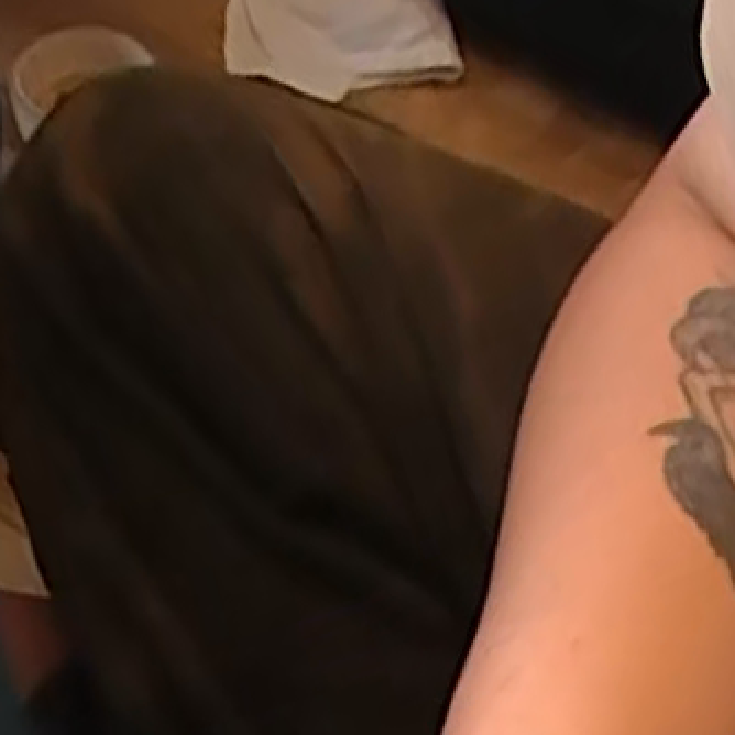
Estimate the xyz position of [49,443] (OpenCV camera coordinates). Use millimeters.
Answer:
(-100, 24, 448)

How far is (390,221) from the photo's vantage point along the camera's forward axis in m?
0.482

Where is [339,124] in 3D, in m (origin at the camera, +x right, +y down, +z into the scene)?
(-0.009, -0.085, 0.505)

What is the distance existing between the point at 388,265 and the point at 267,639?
0.129 meters

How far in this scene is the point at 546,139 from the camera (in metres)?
0.836

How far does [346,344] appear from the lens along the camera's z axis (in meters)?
0.454

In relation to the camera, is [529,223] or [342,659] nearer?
[342,659]

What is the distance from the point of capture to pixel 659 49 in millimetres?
787

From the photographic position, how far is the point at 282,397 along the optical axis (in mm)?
445

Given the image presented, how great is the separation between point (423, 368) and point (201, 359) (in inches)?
2.82

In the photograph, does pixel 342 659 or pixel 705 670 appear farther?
pixel 342 659

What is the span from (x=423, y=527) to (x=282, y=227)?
10.6 centimetres

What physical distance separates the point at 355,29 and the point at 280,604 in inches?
19.23

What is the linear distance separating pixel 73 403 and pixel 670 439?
0.196 m

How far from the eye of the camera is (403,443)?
451 millimetres

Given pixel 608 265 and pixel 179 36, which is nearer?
pixel 608 265

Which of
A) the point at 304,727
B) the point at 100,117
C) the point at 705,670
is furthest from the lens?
the point at 100,117

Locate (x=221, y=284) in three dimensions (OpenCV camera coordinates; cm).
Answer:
(-4.6, -2.6, 44.9)

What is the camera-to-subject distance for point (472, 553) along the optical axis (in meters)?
0.447

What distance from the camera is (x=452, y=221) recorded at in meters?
0.494

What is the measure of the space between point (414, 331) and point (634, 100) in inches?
15.84

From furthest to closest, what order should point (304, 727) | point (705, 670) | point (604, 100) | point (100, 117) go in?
1. point (604, 100)
2. point (100, 117)
3. point (304, 727)
4. point (705, 670)

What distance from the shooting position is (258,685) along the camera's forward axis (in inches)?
16.86
